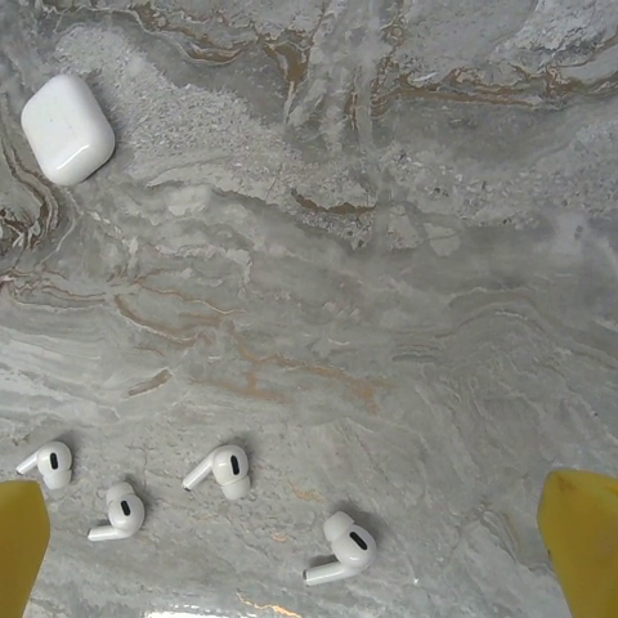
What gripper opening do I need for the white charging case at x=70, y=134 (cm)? Just about 4.4cm.
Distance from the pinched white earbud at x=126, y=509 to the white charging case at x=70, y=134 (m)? The distance is about 0.187m.
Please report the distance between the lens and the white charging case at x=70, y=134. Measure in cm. 25.8cm from the camera.
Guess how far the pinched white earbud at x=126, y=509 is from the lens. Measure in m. 0.220m.
